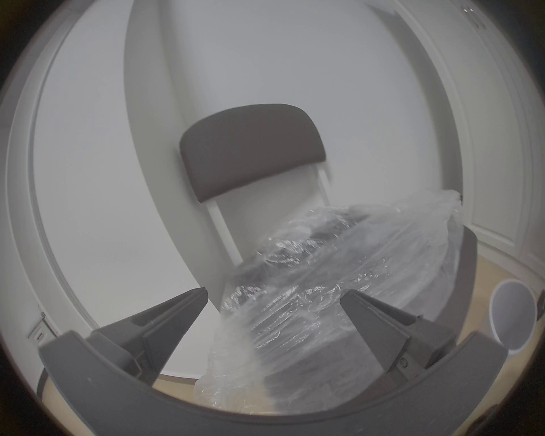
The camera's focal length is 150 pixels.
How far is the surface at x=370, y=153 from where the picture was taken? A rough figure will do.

48 cm

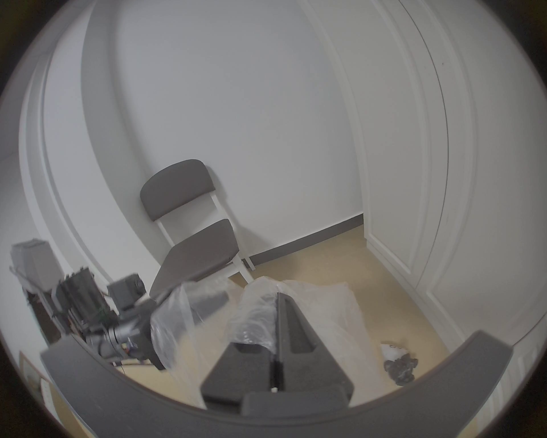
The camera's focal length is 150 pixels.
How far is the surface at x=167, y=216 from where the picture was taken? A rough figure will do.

78 cm

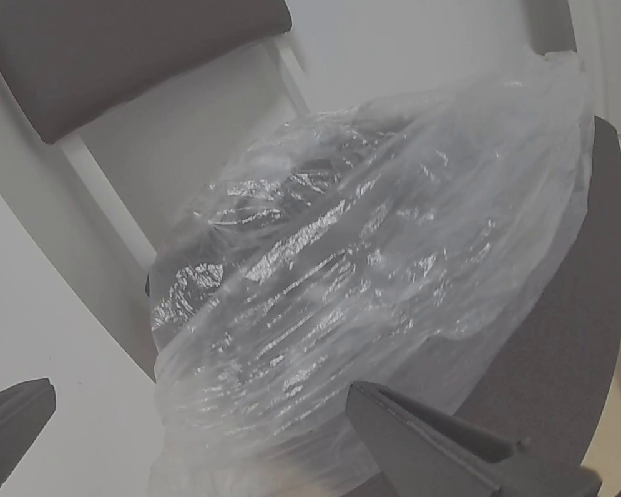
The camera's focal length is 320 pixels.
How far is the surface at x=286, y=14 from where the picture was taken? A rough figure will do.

40 cm

